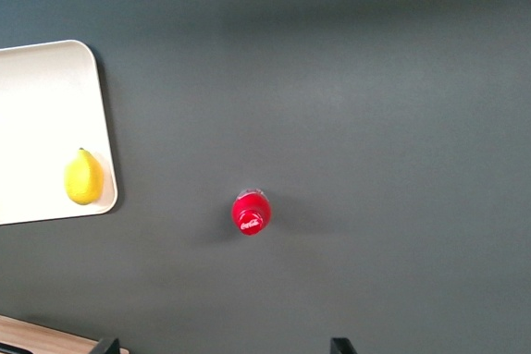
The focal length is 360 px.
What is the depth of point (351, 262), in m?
0.581
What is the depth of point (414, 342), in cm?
60.2
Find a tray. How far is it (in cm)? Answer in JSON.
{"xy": [22, 106], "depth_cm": 55.4}
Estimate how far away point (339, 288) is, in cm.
59.0
